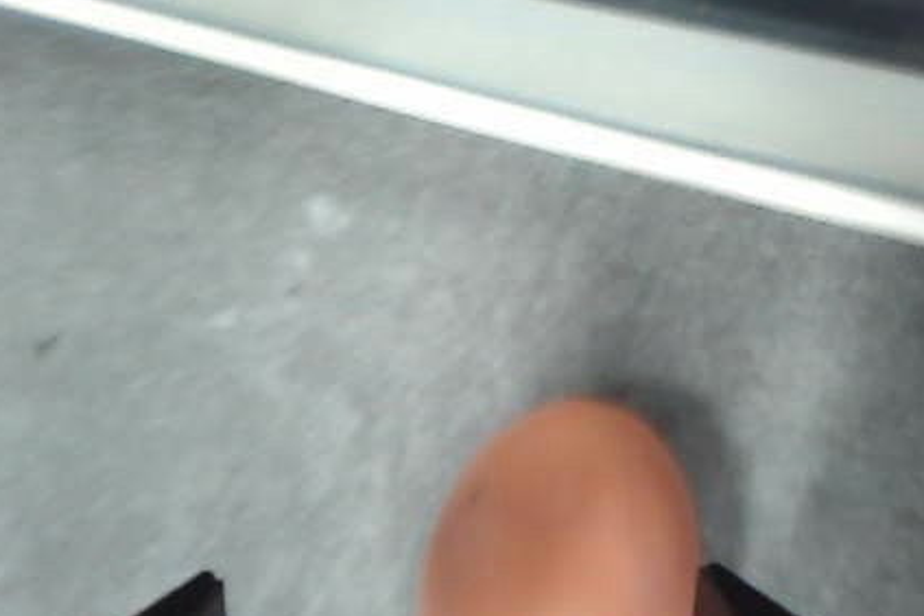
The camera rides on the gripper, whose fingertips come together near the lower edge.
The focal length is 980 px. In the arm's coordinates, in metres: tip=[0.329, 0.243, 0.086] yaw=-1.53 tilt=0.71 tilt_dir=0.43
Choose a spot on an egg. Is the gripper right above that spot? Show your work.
Egg: at (560, 564)
Where the gripper would land: (510, 607)
Error right in the image ≈ 0.008 m
Error up in the image ≈ 0.006 m
Image right, in the arm's axes = (cos(yaw), sin(yaw)) = (cos(-1.53), sin(-1.53)) = (0.041, -0.999)
Image up, in the arm's axes = (-sin(yaw), cos(yaw)) = (0.999, 0.041)
Move = error right × image right + error up × image up = 0.008 × (0.041, -0.999) + 0.006 × (0.999, 0.041) = (0.006, -0.008) m
Target = tip + move = (0.329, 0.243) + (0.006, -0.008) = (0.335, 0.235) m
Distance to move = √(0.006² + (-0.008)²) = 0.010 m
Lined up (within 0.02 m)? 0.010 < 0.02, so yes
